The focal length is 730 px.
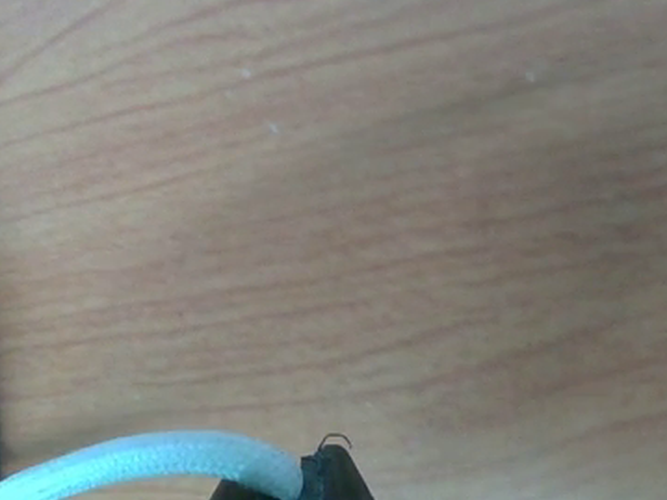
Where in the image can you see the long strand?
(114, 467)

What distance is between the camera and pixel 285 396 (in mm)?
166

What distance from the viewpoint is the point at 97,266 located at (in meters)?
0.191

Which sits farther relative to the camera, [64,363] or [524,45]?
[64,363]

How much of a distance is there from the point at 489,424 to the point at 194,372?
0.071 meters

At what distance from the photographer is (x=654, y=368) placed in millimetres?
135

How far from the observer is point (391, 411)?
155mm

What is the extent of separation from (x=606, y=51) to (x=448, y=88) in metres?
0.031

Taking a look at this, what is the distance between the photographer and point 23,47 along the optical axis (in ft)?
0.688

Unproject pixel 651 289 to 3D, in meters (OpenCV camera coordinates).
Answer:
(0.057, 0.007, 0.136)

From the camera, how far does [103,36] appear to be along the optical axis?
0.197 m

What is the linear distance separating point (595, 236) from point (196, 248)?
91 millimetres

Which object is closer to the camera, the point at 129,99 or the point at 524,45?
the point at 524,45

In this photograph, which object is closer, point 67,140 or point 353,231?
point 353,231

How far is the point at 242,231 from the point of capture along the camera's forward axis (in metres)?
0.173

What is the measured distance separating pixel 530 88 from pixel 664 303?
0.158ft

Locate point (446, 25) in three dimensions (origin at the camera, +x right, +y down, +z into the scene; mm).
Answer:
(24, -48, 156)

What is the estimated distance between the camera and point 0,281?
0.677 ft
